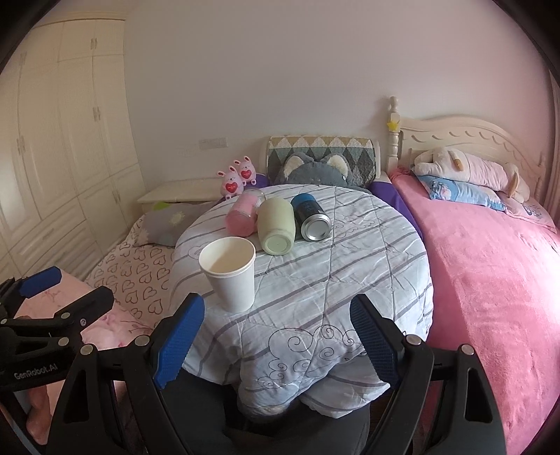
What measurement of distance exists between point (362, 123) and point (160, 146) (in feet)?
5.561

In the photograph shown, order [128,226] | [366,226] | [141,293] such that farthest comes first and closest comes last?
[128,226] → [141,293] → [366,226]

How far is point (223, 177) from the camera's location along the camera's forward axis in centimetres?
100.1

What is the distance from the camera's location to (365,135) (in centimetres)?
122.0

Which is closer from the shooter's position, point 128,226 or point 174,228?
point 174,228

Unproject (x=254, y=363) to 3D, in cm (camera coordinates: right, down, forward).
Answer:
(-3.0, 17.8, 27.3)

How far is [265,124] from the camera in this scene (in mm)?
1366

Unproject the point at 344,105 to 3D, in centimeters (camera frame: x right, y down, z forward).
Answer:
(44.1, -86.4, 114.8)

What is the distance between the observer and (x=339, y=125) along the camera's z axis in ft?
4.055

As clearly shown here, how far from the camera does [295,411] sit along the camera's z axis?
1.128ft

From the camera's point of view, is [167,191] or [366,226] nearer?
[366,226]

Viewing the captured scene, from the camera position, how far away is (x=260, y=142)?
145.0 cm

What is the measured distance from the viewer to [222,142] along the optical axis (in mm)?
1520

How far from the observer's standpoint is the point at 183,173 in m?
1.761

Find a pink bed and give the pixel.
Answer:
(490, 273)

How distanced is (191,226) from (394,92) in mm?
1405

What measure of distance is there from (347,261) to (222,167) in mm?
1522

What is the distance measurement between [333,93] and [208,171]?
3.780 ft
